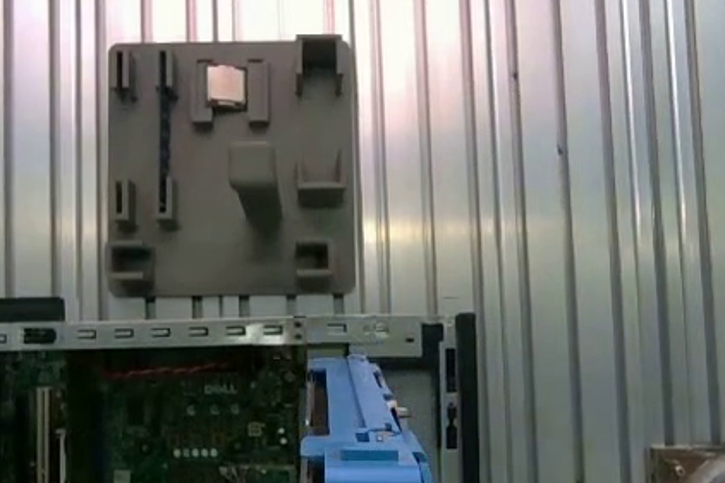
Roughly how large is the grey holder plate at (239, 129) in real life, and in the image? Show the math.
Real size ~ 21.7 cm
Edges: (228, 42), (232, 295)
Apparent size = sqrt((232 - 228)**2 + (295 - 42)**2) = 253 px
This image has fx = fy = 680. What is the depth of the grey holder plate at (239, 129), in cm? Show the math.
Depth = focal length * real size / apparent size = 680 * 21.7 / 253 = 58.3 cm
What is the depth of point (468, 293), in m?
0.58
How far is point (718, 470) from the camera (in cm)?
54.7
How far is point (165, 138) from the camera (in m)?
0.57
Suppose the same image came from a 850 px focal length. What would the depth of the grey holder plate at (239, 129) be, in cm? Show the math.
Depth = focal length * real size / apparent size = 850 * 21.7 / 253 = 72.9 cm
